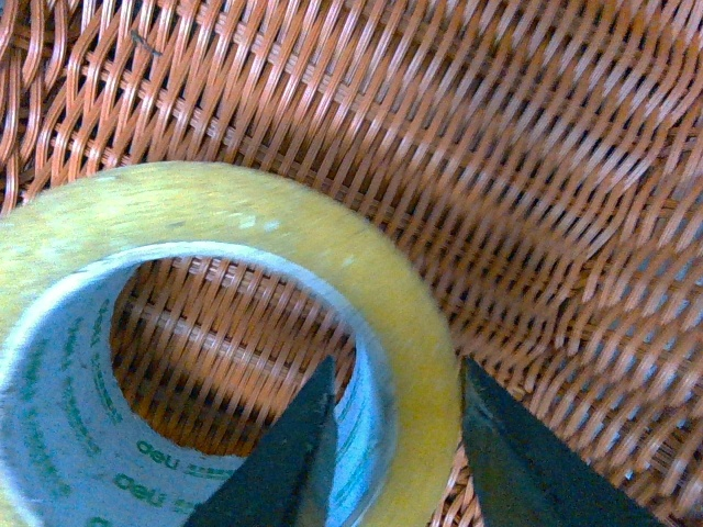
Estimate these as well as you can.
Query: Tell me the distance from the camera to the point at x=634, y=119. Measure in meters.
Result: Maybe 0.146 m.
Query: Between the point at x=528, y=270 and the point at x=634, y=119, what's the distance? Measure in meters.
Result: ~0.061 m
Query: Compute the depth difference, the point at x=503, y=332 minus the point at x=132, y=60. Measure in meters.
Result: By about 0.028 m.
Query: How far is the point at x=528, y=270 from where the picture was taken? Measure in meters.
Result: Its depth is about 0.154 m.
Query: Compute the depth of the point at x=199, y=472 in camera coordinates. Measure in meters.
Result: Depth: 0.139 m.
Query: The point at x=639, y=111 — depth? Measure in meters.
Result: I'd estimate 0.145 m.
Query: What's the distance between the point at x=503, y=332 and the point at x=568, y=383? Measure in meters.
Result: Close to 0.027 m.
